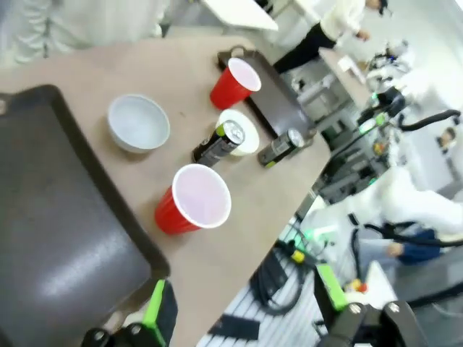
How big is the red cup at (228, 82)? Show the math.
True size: about 13.1 cm
Endpoints: (209, 95), (253, 68)
Size in the image = sqrt((253 - 209)^2 + (95 - 68)^2) = 52 px
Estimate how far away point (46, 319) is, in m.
0.24
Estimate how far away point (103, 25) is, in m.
0.49
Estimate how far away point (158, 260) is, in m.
0.37
